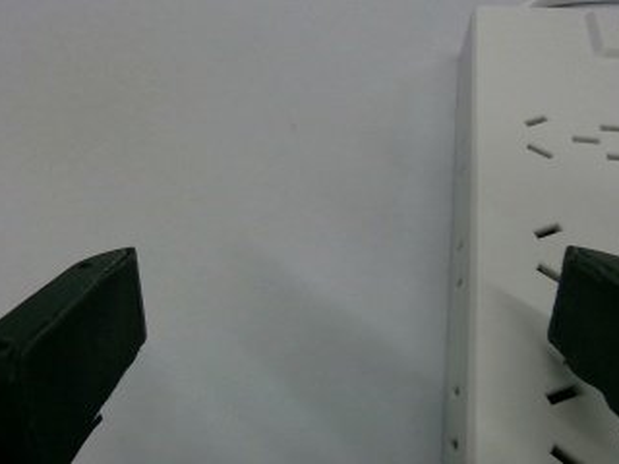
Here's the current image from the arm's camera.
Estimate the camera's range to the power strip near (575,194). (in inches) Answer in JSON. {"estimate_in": 4.8}
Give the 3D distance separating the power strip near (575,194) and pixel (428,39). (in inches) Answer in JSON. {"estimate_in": 4.8}
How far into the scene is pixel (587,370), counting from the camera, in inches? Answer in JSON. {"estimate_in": 3.2}
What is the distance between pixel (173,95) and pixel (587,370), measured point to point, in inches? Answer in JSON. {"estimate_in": 7.6}
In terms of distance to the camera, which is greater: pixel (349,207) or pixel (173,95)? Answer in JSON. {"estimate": "pixel (173,95)"}
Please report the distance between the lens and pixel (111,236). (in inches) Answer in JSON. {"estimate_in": 6.2}
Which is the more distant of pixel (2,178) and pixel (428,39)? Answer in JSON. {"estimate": "pixel (428,39)"}
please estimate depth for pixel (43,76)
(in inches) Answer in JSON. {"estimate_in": 8.6}
